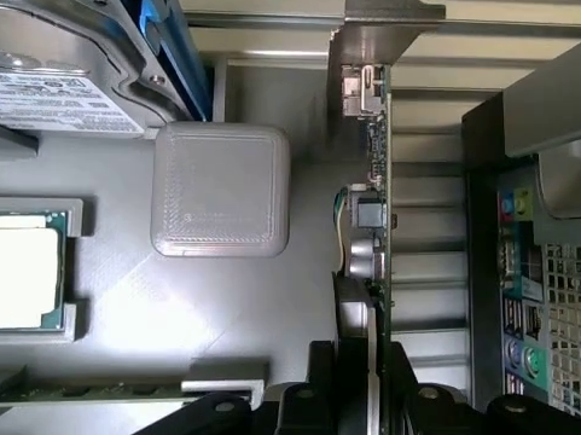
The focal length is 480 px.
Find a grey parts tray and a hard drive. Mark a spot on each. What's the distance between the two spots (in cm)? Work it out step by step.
Grey parts tray: at (220, 191), depth ≈ 9.8 cm
Hard drive: at (62, 32), depth ≈ 10.8 cm
Gap in the image plane ≈ 5.3 cm
Depth gap = 10.8 − 9.8 = 1.0 cm
Straight-line distance = √(gap in the image plane² + depth gap²) = √(5.3² + 1.0²) = 5.4 cm
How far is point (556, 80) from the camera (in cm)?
16.7
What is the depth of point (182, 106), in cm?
18.4
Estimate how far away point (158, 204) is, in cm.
9.7
